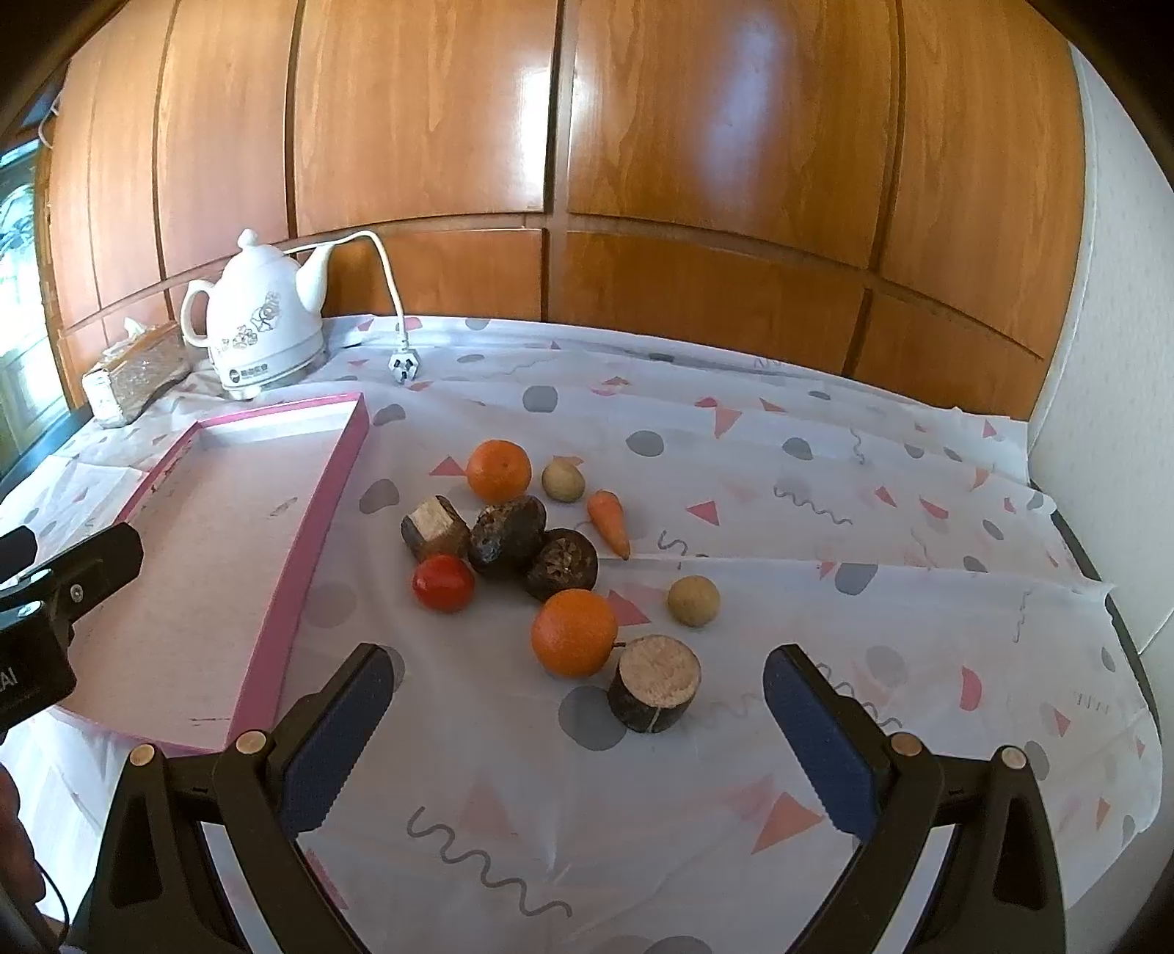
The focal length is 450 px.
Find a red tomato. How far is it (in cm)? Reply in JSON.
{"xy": [442, 581], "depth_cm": 20.7}
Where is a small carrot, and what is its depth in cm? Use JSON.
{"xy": [605, 511], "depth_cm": 26.8}
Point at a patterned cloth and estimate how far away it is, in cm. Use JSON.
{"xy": [870, 528], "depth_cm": 29.8}
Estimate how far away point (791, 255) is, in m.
0.413
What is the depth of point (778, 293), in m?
0.444
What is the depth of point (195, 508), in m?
0.255
